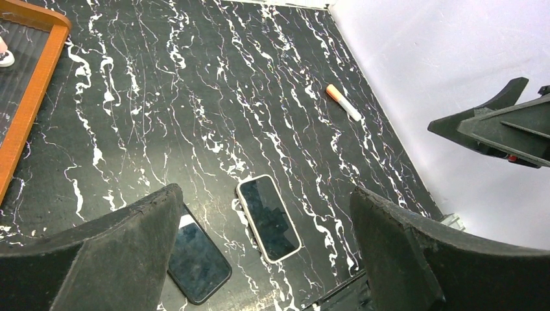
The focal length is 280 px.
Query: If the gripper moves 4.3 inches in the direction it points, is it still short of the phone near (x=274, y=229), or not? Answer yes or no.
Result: Yes
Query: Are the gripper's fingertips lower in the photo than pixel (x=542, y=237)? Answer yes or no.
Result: No
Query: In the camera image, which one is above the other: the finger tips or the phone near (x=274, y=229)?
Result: The finger tips
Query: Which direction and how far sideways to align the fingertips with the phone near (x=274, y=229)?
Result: 0.4 inches to the right
